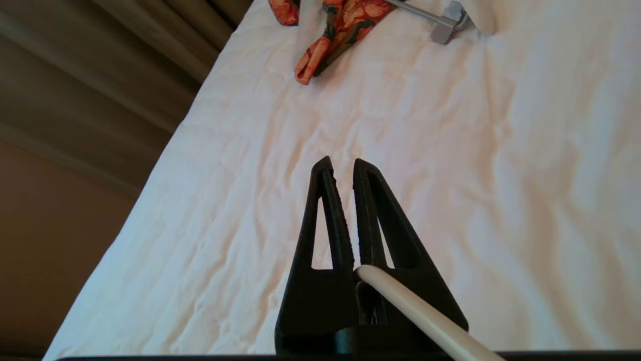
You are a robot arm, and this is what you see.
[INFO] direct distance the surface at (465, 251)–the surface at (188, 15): 138.1 cm
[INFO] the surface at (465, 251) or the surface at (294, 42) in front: The surface at (465, 251)
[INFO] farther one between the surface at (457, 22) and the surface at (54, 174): The surface at (54, 174)
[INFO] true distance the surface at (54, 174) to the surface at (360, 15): 123.7 cm
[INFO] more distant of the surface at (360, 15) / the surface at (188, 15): The surface at (188, 15)
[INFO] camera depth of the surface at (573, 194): 25.0 cm
